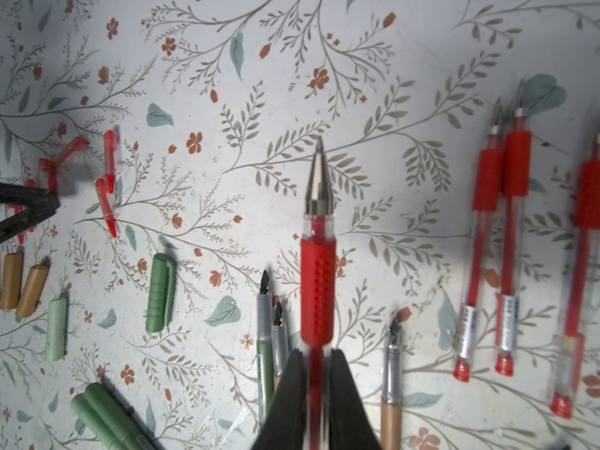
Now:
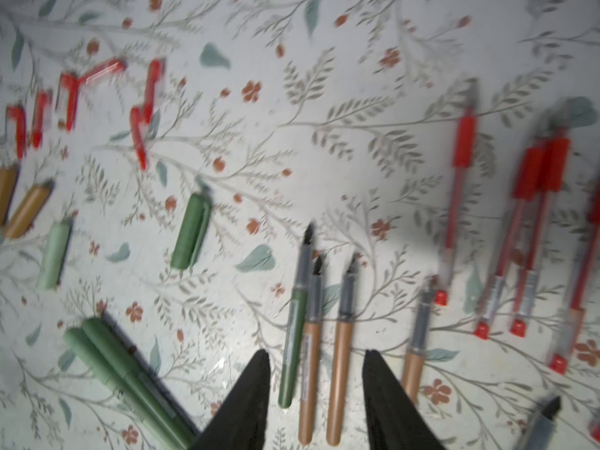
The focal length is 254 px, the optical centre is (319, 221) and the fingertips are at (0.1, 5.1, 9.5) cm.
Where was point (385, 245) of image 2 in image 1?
[344, 282]
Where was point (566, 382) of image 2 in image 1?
[577, 425]
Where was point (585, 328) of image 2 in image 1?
[592, 357]
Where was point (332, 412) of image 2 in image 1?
out of view
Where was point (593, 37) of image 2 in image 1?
[541, 1]
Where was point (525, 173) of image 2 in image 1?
[482, 180]
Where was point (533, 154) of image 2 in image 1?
[489, 156]
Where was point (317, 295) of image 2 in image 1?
[282, 346]
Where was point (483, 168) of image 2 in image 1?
[437, 180]
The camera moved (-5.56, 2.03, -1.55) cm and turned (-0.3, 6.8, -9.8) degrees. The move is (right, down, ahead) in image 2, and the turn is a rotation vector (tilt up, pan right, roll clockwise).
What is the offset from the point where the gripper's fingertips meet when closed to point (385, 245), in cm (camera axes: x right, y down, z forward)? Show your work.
In image 1: (344, 282)
Lens distortion: small
Without the rotation = (344, 282) rotated by (0.3, -6.8, 9.8) degrees = (303, 281)
Shift in x = 303 − 385 = -82 px
Pixels from centre = 303 − 319 = -16 px
Depth = (focal length × move right − pixels from centre × move ahead) ÷ shift = (254 × (-5.56) − (-16) × (-1.55)) ÷ (-82) = (-1412.24 − 24.8) ÷ (-82) = -1437.04 ÷ (-82) = 17.5 cm
Right of the camera = (x − centre x) × depth ÷ focal length = (385 − 319) × 17.5 ÷ 254 = 4.5 cm
Down from the camera = (y − centre y) × depth ÷ focal length = (245 − 221) × 17.5 ÷ 254 = 1.7 cm
From the fingertips = (right, down, depth) − fingertips = (4.5, 1.7, 17.5) − (0.1, 5.1, 9.5) = (4.4, -3.4, 8.0) cm
Between the fingers? no
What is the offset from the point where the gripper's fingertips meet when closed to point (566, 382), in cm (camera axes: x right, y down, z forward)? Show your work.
In image 1: (577, 425)
Lens distortion: small
Without the rotation = (577, 425) rotated by (0.3, -6.8, 9.8) degrees = (488, 438)
Shift in x = 488 − 566 = -78 px
Pixels from centre = 488 − 319 = 169 px
Depth = (focal length × move right − pixels from centre × move ahead) ÷ shift = (254 × (-5.56) − 169 × (-1.55)) ÷ (-78) = (-1412.24 − (-261.95)) ÷ (-78) = -1150.29 ÷ (-78) = 14.7 cm
Right of the camera ≈ 14.3 cm
Down from the camera ≈ 8.7 cm
From the fingertips = (right, down, depth) − fingertips = (14.3, 8.7, 14.7) − (0.1, 5.1, 9.5) = (14.2, 3.6, 5.2) cm
Between the fingers? no
